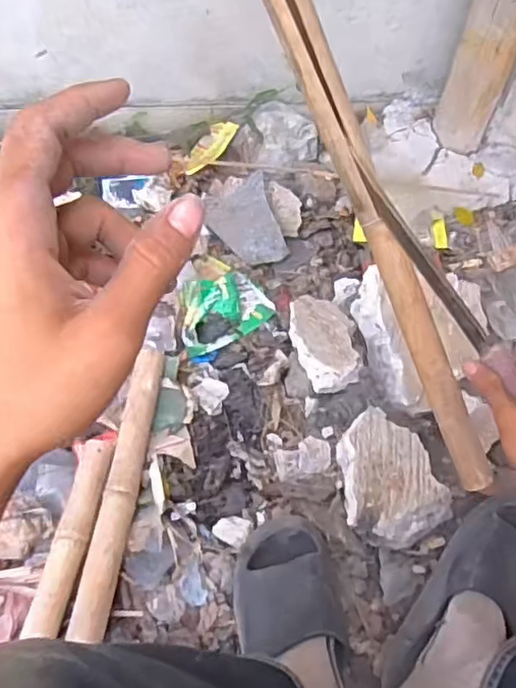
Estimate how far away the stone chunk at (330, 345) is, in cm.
90.2
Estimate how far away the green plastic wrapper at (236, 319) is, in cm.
95.6
